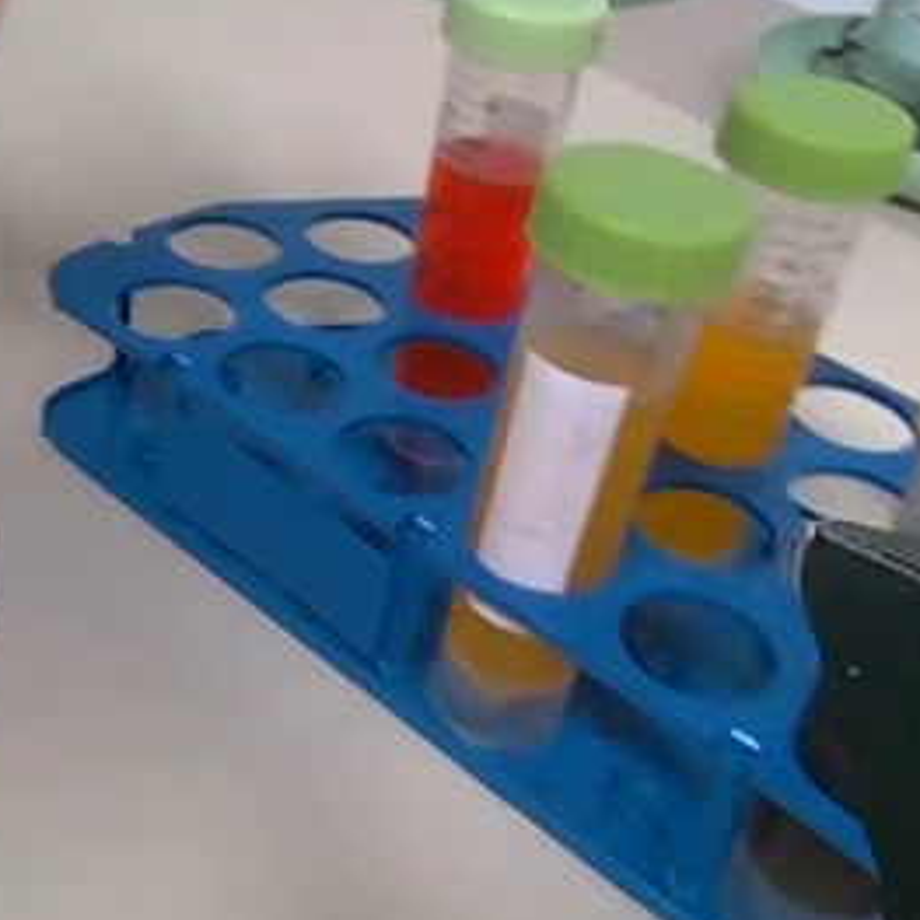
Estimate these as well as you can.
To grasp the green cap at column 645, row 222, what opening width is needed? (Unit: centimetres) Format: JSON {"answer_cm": 3.3}
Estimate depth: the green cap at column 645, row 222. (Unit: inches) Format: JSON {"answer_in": 8.5}
